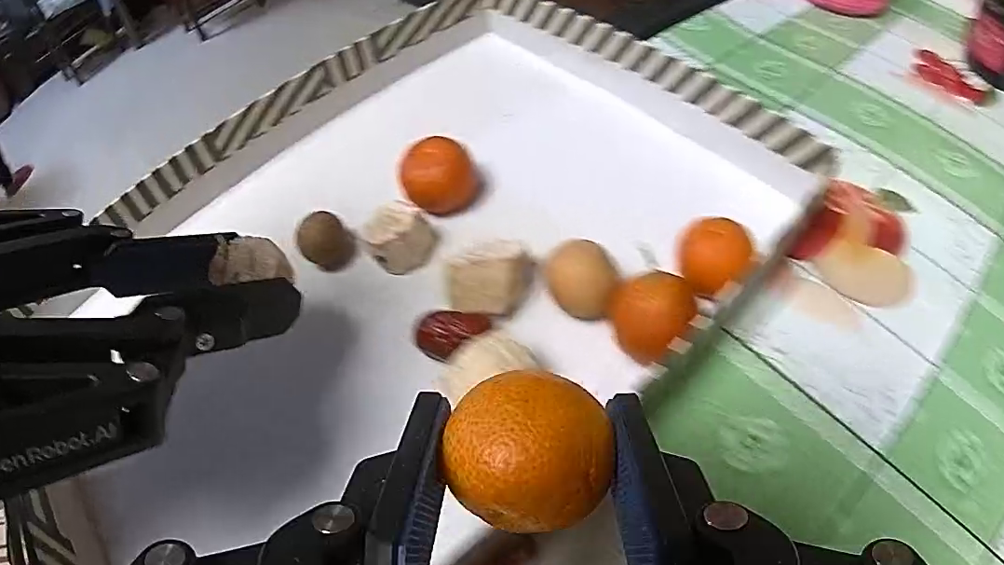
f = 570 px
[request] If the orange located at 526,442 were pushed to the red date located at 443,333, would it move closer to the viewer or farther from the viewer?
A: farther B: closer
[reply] A
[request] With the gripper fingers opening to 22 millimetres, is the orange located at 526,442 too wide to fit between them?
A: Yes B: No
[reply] A
